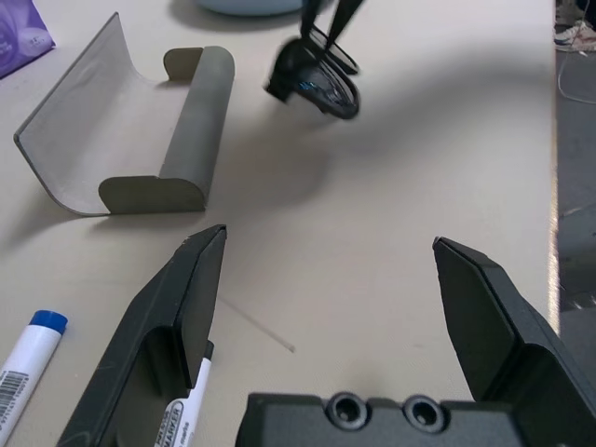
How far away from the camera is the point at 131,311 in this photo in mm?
81

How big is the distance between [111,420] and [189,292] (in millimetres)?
32

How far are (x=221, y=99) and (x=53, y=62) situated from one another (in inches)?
8.10

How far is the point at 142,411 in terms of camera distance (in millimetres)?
72

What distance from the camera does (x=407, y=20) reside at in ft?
1.246

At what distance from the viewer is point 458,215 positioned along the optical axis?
0.695ft

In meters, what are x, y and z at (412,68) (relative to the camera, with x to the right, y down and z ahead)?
(0.100, -0.137, 0.318)

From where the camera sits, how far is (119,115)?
277 millimetres

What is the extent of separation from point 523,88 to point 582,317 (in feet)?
2.579

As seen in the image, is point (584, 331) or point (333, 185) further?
point (584, 331)

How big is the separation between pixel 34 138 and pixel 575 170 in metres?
1.489

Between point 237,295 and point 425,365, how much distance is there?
0.307 feet

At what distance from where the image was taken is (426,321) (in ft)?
0.564

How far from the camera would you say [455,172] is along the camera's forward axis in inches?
9.24

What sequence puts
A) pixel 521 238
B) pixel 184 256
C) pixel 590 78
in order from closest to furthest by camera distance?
pixel 184 256
pixel 521 238
pixel 590 78

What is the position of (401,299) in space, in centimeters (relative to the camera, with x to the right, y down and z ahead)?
(5.1, 3.7, 18.0)

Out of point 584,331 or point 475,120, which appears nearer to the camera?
point 475,120

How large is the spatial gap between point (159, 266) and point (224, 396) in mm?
79

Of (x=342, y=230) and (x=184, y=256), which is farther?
(x=342, y=230)

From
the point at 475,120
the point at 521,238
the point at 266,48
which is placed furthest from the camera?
the point at 266,48

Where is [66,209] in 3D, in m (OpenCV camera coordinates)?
(-0.140, -0.009, 0.220)

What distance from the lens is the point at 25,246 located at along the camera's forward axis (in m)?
0.210

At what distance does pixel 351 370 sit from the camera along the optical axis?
16.0 centimetres
